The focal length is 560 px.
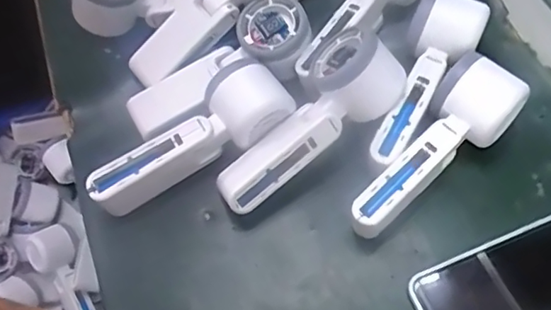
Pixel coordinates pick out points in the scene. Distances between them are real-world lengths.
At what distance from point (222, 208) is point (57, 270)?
15.88 inches

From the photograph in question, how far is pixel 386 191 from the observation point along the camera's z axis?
1.298 feet

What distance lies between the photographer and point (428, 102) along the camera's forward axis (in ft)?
1.378

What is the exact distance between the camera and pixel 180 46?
0.463 metres

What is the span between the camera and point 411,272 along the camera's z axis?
0.398 m

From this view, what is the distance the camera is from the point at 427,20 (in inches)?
17.26

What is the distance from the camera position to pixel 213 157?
441 millimetres

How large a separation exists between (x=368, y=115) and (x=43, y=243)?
51.2cm

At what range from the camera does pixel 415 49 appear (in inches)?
17.50

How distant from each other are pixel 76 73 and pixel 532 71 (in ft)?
1.330

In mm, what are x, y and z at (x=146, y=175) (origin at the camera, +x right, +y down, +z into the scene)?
(-96, 16, 414)

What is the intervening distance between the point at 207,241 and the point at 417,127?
0.596ft

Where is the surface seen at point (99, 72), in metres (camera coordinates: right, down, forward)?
(-0.161, -0.075, 0.510)

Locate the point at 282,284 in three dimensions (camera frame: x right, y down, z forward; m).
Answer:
(0.005, 0.095, 0.405)

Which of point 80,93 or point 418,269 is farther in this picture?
point 80,93

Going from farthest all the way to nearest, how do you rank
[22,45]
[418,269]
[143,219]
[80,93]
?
[22,45], [80,93], [143,219], [418,269]

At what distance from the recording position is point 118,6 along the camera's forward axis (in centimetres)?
48.4

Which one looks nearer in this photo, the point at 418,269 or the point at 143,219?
the point at 418,269

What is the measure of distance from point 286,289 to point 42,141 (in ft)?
1.827

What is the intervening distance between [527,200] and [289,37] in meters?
0.221

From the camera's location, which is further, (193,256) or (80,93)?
(80,93)

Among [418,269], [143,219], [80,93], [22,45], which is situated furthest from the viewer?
[22,45]

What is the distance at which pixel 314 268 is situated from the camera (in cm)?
40.9
